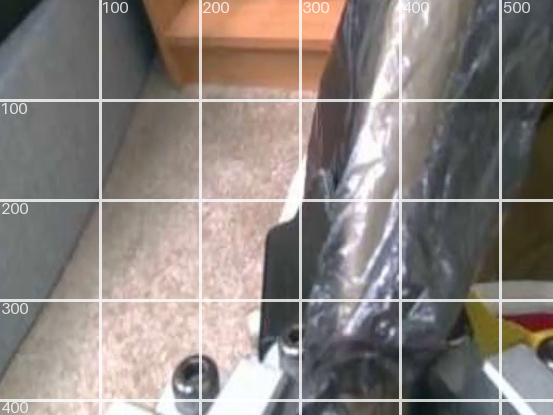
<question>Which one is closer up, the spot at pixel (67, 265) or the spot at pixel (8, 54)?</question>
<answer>spot at pixel (8, 54)</answer>
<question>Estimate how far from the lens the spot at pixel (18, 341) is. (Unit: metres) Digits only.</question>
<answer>0.631</answer>
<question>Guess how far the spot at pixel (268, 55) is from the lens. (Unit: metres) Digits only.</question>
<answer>0.749</answer>
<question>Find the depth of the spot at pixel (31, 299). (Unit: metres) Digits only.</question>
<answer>0.642</answer>
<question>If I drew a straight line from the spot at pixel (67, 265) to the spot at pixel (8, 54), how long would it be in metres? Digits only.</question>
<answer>0.206</answer>
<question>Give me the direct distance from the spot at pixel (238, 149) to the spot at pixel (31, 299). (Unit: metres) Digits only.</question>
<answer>0.287</answer>
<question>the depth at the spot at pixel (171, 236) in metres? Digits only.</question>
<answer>0.673</answer>
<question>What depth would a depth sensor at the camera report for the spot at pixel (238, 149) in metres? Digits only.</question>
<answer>0.727</answer>
